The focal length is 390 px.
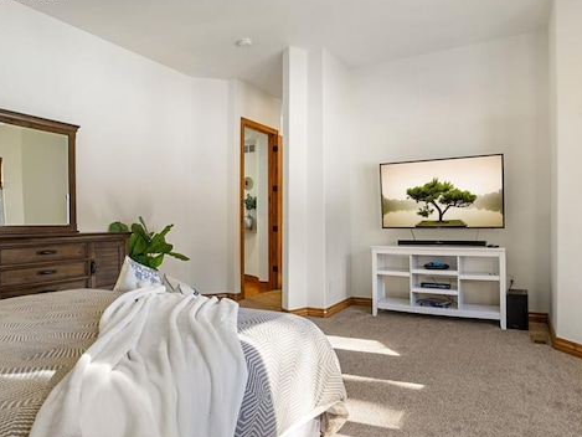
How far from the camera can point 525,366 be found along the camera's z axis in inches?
101

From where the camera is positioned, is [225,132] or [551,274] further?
[225,132]

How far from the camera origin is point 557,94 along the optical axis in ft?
9.67

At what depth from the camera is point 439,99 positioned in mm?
4257

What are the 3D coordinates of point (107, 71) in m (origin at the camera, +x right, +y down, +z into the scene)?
(-1.85, -1.49, 4.05)

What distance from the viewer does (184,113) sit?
4938 millimetres

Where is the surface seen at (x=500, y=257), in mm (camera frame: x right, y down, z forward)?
(1969, 367, 3547)

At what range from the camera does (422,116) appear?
14.3 feet

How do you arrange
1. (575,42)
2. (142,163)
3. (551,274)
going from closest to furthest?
1. (575,42)
2. (551,274)
3. (142,163)

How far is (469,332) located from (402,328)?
0.59 meters

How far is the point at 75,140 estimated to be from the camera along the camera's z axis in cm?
370

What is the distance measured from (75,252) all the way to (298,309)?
85.2 inches

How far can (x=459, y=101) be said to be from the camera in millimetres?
4154

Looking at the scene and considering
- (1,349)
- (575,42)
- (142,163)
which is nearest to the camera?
(1,349)

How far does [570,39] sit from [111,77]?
416 cm

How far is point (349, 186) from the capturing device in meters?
4.76

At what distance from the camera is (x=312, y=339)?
1623mm

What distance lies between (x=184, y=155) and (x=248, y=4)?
2.11 m

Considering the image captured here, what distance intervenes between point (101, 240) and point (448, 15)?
3716 millimetres

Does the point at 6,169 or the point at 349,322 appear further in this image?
the point at 349,322

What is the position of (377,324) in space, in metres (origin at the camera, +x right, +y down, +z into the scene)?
(0.86, 1.04, 3.78)

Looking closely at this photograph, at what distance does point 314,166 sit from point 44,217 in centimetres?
257

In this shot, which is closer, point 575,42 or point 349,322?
point 575,42
